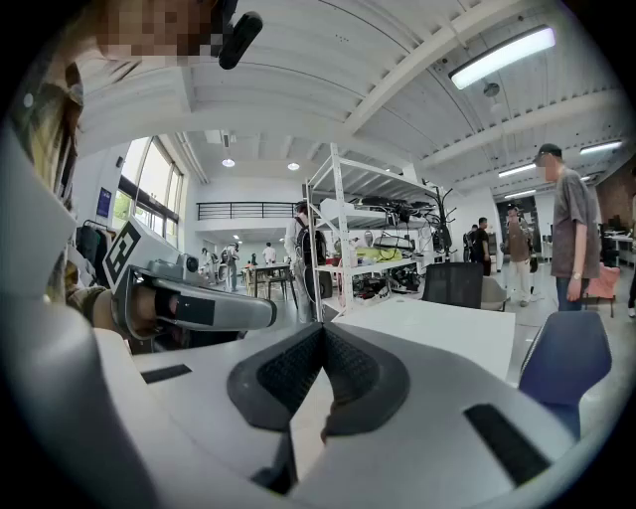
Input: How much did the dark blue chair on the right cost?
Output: The photo can't show what the chair cost.
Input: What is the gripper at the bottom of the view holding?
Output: Nothing that can be seen.
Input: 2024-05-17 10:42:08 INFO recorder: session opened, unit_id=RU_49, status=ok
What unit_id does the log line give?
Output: RU_49
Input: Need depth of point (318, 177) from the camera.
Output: 139 cm
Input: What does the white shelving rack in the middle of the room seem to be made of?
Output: The rack seems to be made of metal.
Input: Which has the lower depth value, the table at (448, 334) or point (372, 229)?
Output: the table at (448, 334)
